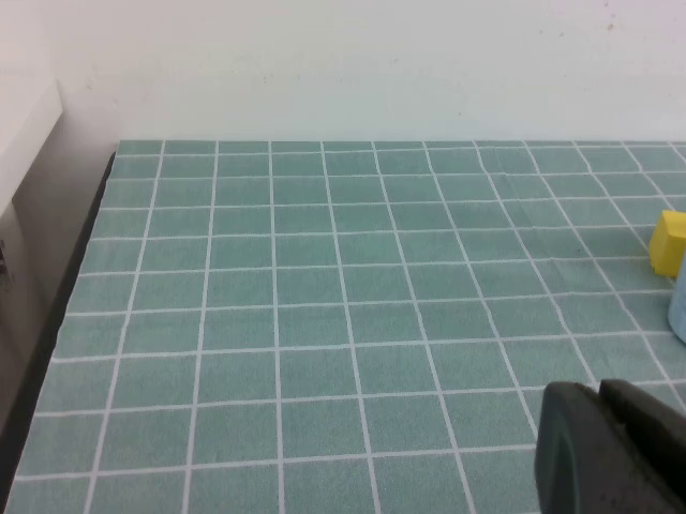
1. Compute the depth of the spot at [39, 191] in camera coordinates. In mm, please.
632 mm
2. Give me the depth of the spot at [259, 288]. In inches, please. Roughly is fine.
18 in
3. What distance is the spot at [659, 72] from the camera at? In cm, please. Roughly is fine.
61 cm
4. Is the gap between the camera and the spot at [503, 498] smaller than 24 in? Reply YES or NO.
YES
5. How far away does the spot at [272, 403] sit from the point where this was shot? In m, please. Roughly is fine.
0.38 m
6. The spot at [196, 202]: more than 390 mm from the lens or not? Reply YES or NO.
YES
